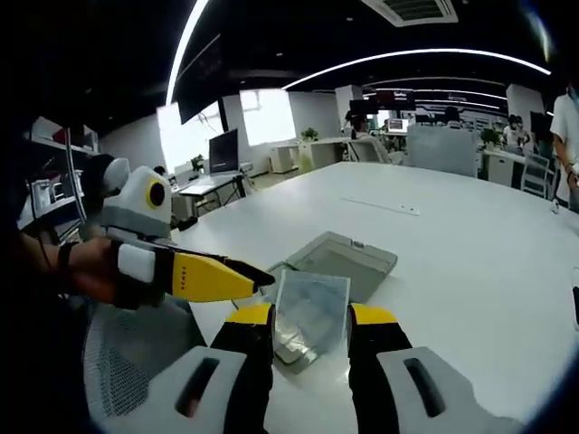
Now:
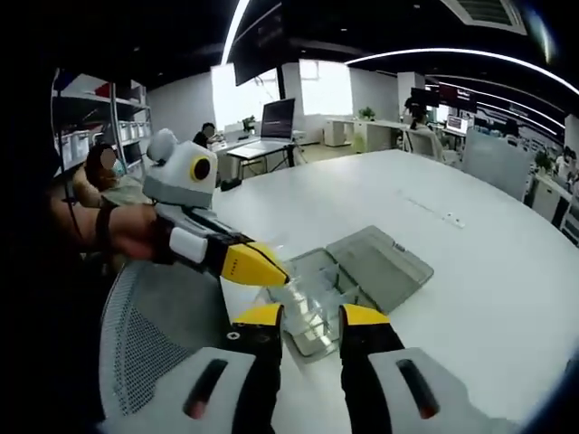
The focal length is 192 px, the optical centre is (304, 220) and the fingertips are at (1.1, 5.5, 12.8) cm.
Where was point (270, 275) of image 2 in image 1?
[234, 283]
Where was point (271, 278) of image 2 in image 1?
[236, 287]
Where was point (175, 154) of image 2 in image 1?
[129, 179]
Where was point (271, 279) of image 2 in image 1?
[236, 290]
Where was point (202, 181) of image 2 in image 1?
[158, 208]
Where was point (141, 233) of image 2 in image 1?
[99, 268]
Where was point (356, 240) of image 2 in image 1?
[314, 247]
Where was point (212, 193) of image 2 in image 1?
[169, 225]
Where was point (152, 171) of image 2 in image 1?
[108, 200]
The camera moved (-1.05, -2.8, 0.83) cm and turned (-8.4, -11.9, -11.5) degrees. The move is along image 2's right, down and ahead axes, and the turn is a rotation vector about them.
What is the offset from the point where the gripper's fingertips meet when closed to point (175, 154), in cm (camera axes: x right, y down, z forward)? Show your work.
Same point in image 1: (129, 179)
Lens distortion: too large to triangulate
Estimated depth: about 14.2 cm
Right of the camera: about -12.2 cm
Down from the camera: about -6.3 cm
From the fingertips = (right, down, depth) - fingertips = (-12.2, -6.3, 14.2) - (1.1, 5.5, 12.8) = (-13.3, -11.8, 1.4) cm
Between the fingers? no
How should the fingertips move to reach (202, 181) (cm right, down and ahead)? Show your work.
Same point in image 1: (158, 208)
Lens distortion: too large to triangulate
Estimated depth: about 17.2 cm
Right of the camera: about -10.4 cm
Down from the camera: about -4.0 cm
From the fingertips = (right, down, depth) - fingertips = (-10.4, -4.0, 17.2) - (1.1, 5.5, 12.8) = (-11.5, -9.5, 4.4) cm
Between the fingers? no
